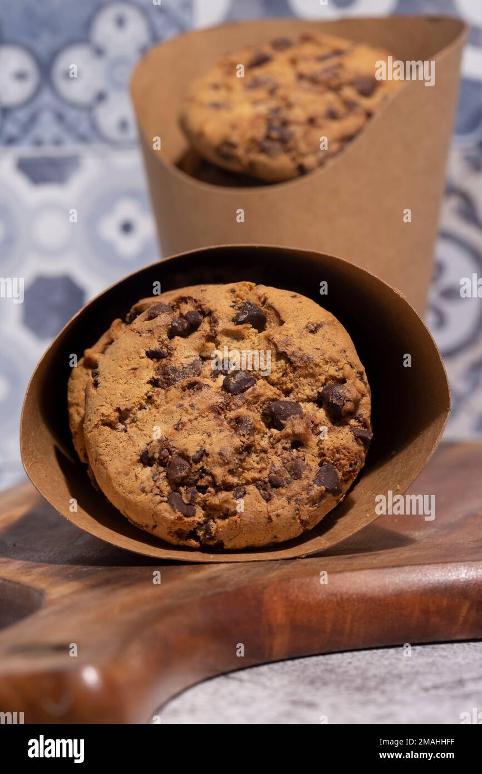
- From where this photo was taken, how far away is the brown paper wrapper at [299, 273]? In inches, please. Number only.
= 12.2
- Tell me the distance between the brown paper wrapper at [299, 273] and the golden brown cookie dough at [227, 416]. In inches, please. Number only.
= 1.9
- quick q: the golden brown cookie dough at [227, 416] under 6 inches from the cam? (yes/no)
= No
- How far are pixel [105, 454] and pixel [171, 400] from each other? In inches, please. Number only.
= 0.8
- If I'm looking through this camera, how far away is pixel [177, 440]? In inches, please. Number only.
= 11.1
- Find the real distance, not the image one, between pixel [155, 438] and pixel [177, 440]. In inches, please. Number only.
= 0.2
